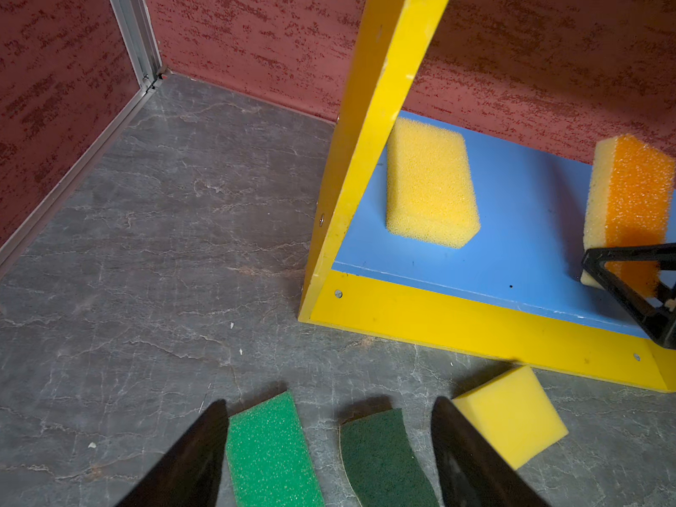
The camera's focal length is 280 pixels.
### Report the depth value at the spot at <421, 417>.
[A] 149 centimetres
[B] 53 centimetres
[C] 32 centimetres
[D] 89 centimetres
[C]

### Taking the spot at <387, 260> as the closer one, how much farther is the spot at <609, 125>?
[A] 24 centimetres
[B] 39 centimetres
[A]

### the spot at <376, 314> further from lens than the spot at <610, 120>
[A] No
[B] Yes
[A]

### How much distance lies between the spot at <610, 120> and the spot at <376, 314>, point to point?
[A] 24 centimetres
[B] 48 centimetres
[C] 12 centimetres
[B]

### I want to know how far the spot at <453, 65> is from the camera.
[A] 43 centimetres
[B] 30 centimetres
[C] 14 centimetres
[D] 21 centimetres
[A]

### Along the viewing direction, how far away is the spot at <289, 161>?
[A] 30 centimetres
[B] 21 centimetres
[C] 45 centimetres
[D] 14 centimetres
[C]

